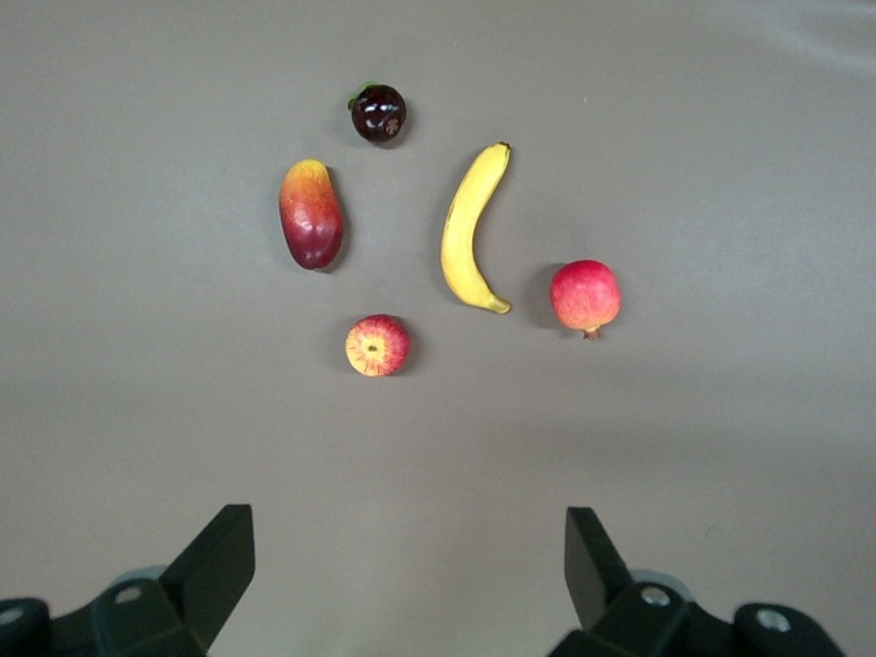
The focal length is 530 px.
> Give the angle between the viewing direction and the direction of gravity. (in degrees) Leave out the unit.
6
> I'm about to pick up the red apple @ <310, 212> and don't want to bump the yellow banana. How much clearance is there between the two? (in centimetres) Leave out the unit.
11.1
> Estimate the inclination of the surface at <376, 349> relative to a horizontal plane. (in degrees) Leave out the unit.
3
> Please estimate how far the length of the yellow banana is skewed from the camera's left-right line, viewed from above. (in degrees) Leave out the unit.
89
